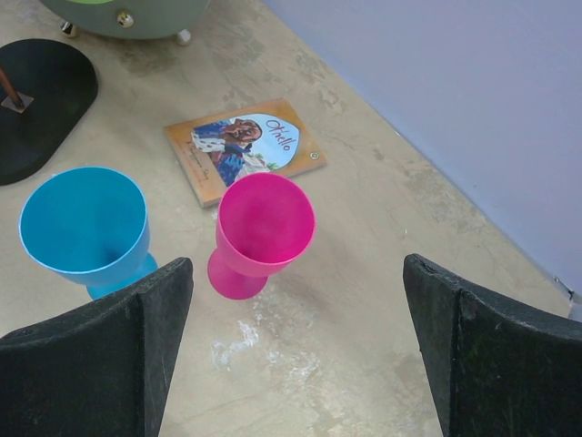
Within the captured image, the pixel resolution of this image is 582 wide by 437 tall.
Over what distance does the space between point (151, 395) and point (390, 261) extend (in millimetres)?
442

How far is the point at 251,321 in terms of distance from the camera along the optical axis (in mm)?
422

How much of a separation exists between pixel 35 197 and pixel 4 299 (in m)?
0.181

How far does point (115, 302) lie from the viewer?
9.6 cm

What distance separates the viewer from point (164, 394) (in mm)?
118

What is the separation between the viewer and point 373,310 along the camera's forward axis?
47.4 centimetres

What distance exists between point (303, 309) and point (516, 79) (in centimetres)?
41.7

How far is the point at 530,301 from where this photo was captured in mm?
560

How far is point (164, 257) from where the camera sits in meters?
0.421

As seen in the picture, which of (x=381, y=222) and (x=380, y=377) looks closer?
(x=380, y=377)

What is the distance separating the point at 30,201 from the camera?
0.249m

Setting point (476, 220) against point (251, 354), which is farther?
point (476, 220)

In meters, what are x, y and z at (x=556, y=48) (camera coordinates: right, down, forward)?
(0.315, -0.212, 0.429)

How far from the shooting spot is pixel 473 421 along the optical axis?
9.1 centimetres

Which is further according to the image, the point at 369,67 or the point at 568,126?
the point at 369,67

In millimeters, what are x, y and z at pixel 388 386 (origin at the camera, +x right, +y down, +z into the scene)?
(114, 202, 440)

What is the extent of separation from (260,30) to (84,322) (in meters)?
0.649
